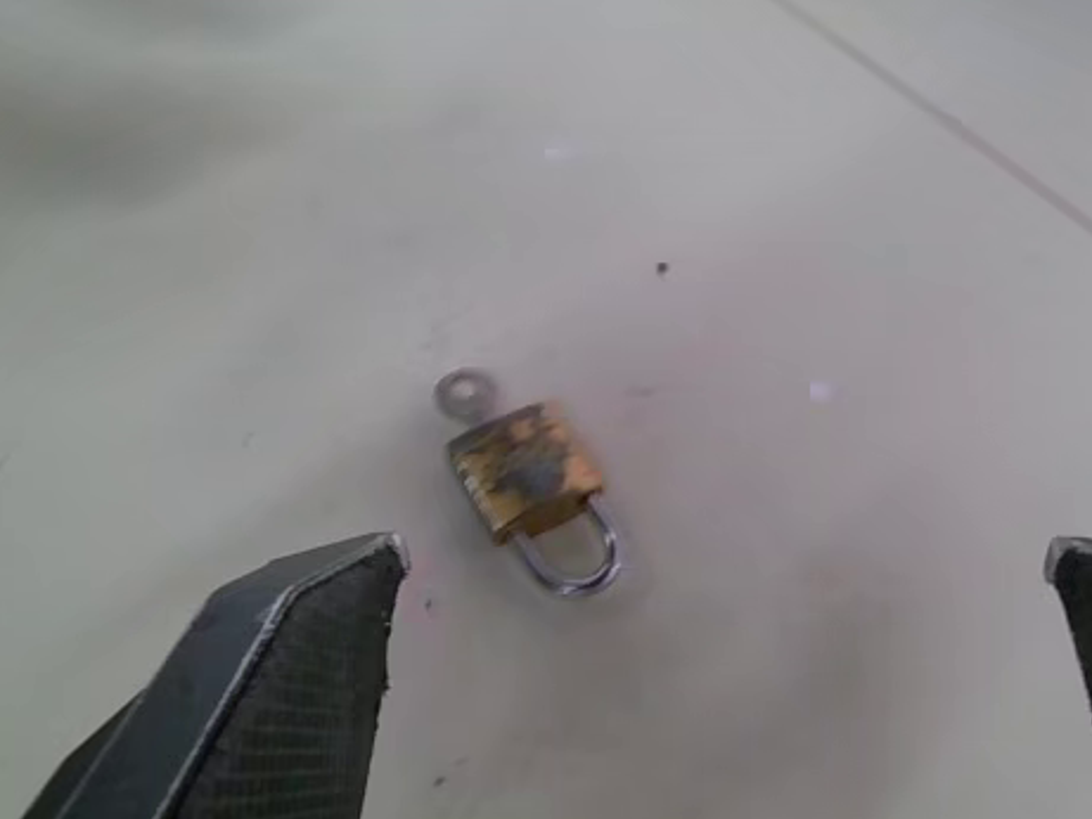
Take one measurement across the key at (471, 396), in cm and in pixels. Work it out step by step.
Actual span ~ 1.4 cm
Endpoints: (434, 396), (496, 396)
Span in the image = 496 - 434 = 62 px
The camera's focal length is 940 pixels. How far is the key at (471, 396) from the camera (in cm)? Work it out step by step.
Depth = focal length * actual span / span in the image = 940 * 1.4 / 62 = 21.2 cm
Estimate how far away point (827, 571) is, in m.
0.181
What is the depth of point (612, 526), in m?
0.190
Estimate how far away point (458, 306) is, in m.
0.224
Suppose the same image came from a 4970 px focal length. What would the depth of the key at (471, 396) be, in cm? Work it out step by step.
Depth = focal length * actual span / span in the image = 4970 * 1.4 / 62 = 112.2 cm
